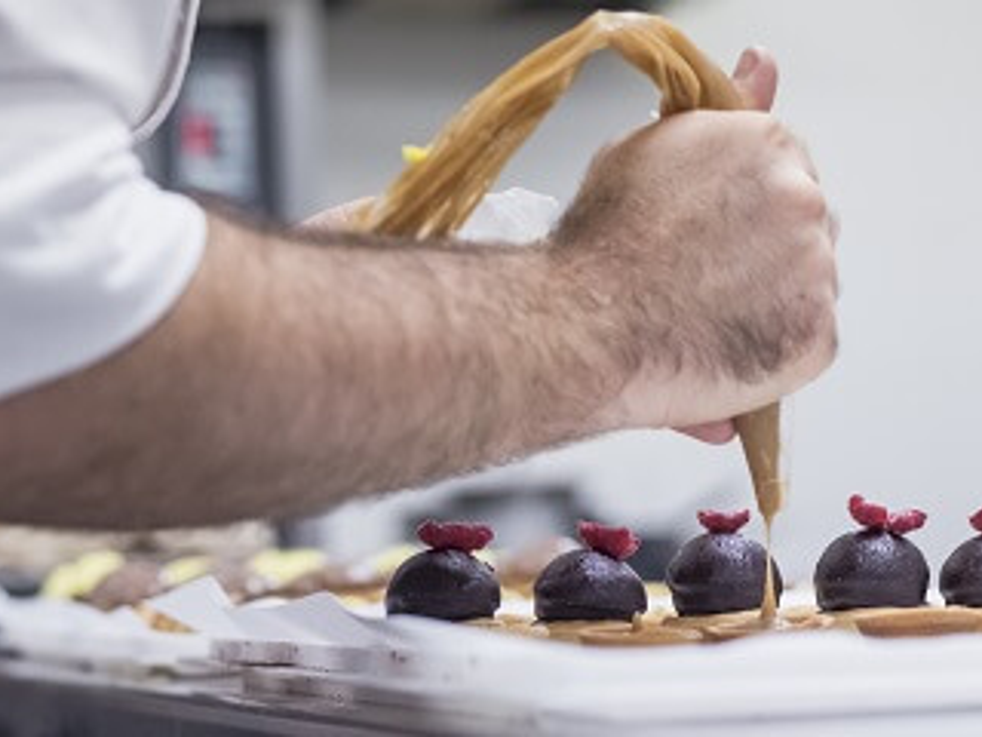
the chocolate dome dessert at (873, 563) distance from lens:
144 centimeters.
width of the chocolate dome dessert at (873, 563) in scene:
5 centimeters.
